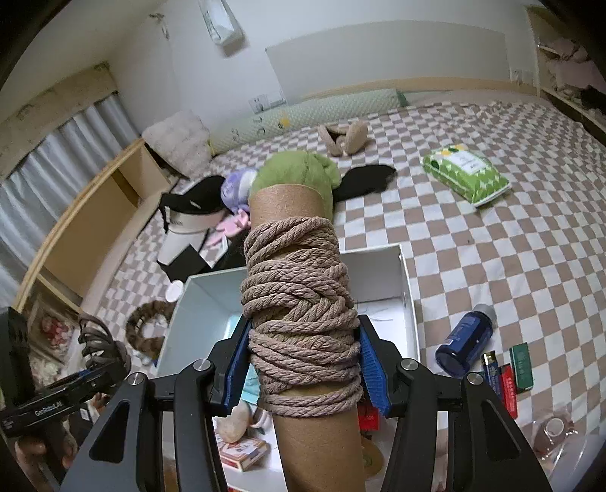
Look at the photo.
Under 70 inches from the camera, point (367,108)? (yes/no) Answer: yes
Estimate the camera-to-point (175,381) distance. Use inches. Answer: 2.5 inches
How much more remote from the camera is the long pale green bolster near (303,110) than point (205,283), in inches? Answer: 20.2 inches
